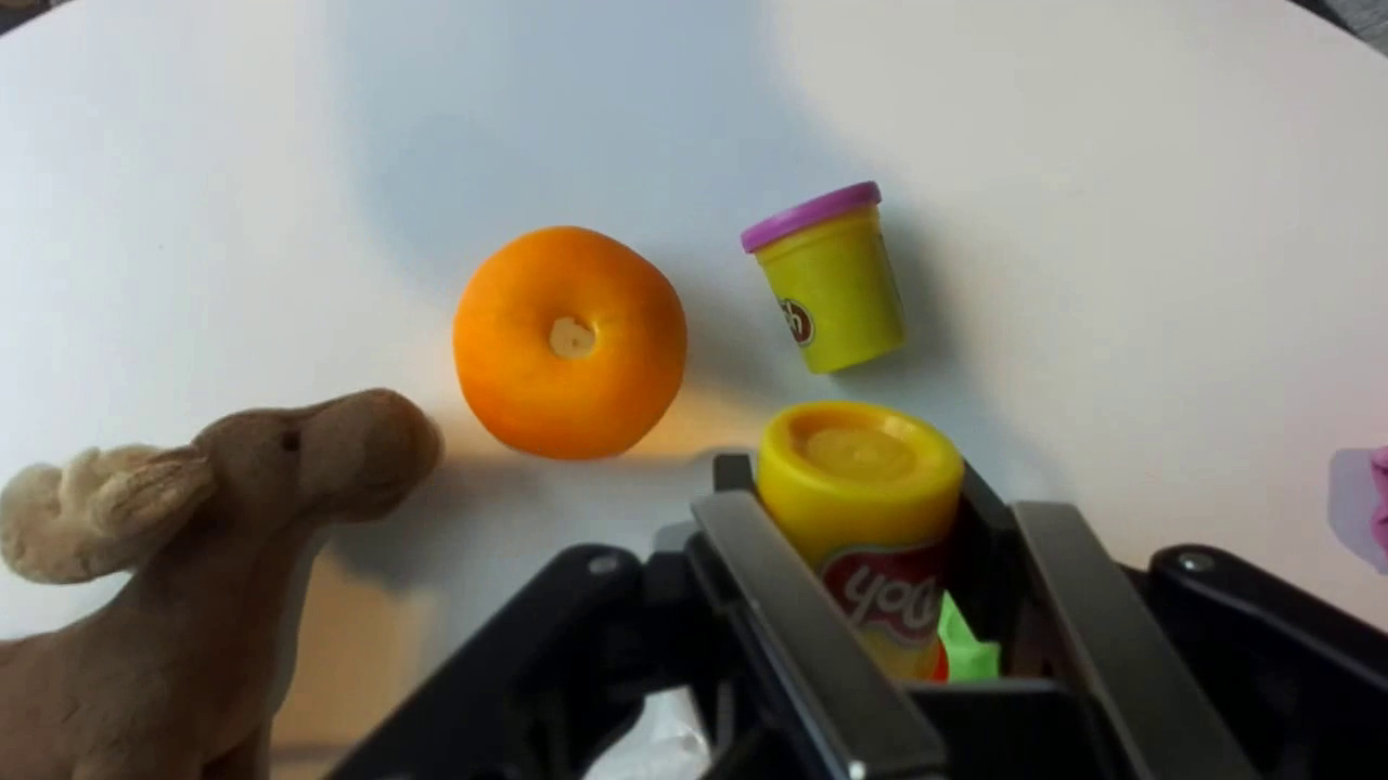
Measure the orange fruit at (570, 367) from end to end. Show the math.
Physical size ~ 7.6 cm
Edge pixels: (570, 226), (570, 458)
Size in the image = 458 - 226 = 232 px
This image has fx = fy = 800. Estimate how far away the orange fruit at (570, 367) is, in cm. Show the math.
Depth = focal length * physical size / size in the image = 800 * 7.6 / 232 = 26.2 cm
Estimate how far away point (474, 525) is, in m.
0.294
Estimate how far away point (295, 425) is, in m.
0.252
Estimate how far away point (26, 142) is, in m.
0.293
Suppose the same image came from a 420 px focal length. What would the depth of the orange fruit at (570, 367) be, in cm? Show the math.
Depth = focal length * physical size / size in the image = 420 * 7.6 / 232 = 13.8 cm
